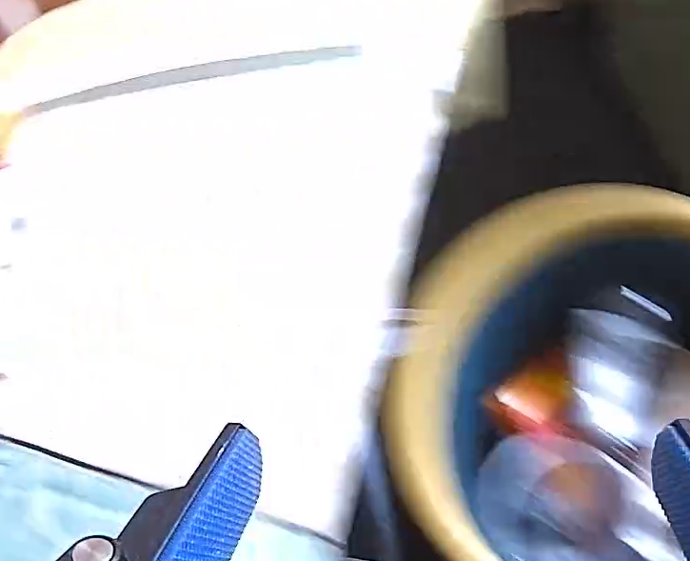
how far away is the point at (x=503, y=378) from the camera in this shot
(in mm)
I'd say 326 mm.
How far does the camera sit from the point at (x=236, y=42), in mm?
Approximately 441 mm.
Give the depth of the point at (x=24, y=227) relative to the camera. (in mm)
404 mm or so.
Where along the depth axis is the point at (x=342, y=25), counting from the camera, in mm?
About 410 mm from the camera.
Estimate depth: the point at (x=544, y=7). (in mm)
1442 mm.
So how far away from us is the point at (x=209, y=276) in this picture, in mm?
Somewhere near 312 mm.
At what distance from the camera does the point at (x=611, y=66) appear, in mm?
The point at (x=611, y=66) sits about 1194 mm away.
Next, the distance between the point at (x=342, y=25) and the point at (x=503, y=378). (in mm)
I get 278 mm.
